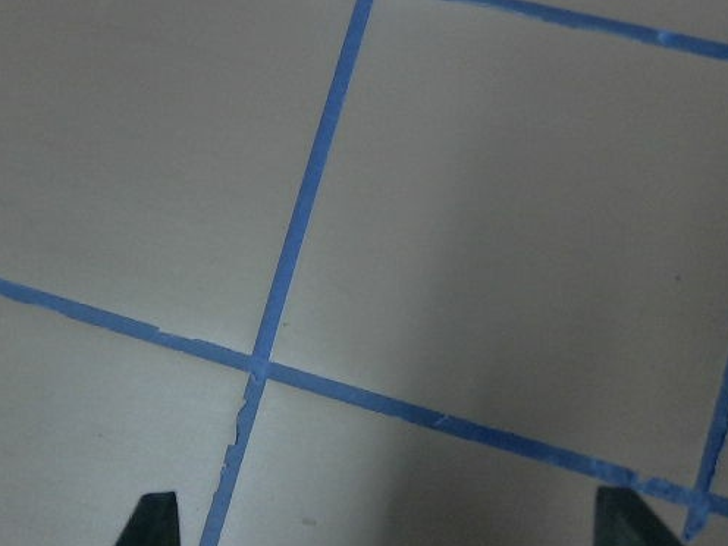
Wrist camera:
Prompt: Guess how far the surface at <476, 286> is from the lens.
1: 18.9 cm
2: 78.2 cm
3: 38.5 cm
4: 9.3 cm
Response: 3

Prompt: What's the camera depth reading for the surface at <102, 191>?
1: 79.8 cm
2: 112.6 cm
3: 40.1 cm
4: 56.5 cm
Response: 3

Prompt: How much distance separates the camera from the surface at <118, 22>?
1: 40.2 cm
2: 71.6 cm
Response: 1

